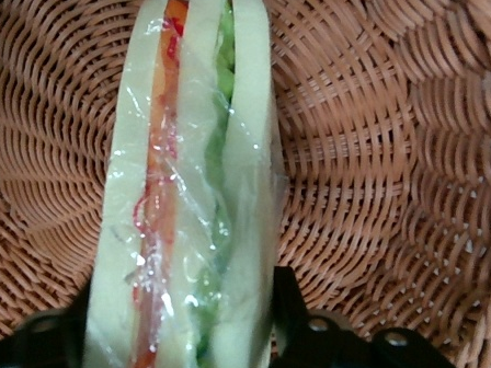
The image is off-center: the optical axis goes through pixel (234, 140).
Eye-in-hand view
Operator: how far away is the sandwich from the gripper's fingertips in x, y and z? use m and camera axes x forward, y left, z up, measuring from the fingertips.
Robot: (-0.055, 0.002, 0.005)
